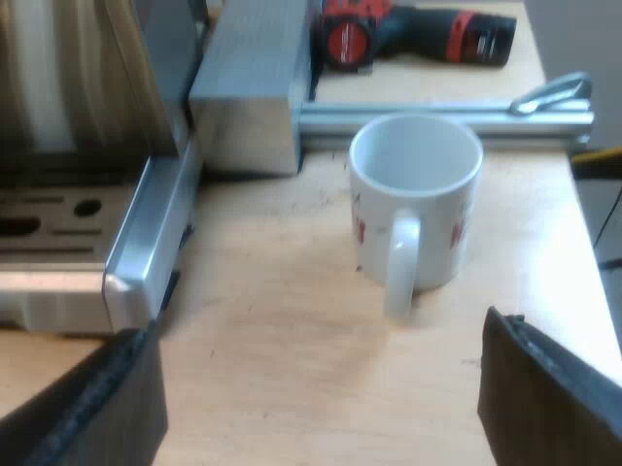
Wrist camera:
Distance of the espresso machine @ 137,253 from the lens?
A. 72 centimetres
B. 38 centimetres
B.
Which has the lower depth value, the point at 126,271 or the grey metal block @ 248,86?
A. the grey metal block @ 248,86
B. the point at 126,271
B.
Can you tell me which is farther away, the point at 501,21 or the point at 205,449?
A. the point at 205,449
B. the point at 501,21
B.
Tell me the distance between the camera and the point at 167,167.
A. 44 centimetres
B. 22 centimetres
A.
Work out how far the point at 334,339 is from the camera's viewpoint.
A. 39 centimetres
B. 20 centimetres
C. 10 centimetres
A.
depth from camera for the point at 557,262
A. 72 centimetres
B. 42 centimetres
B.
distance camera the point at 213,313
A. 41 centimetres
B. 86 centimetres
A.
Give me the direct distance from the grey metal block @ 248,86 to the espresso machine @ 137,253.
A. 28 centimetres
B. 16 centimetres
C. 9 centimetres
D. 50 centimetres
B.
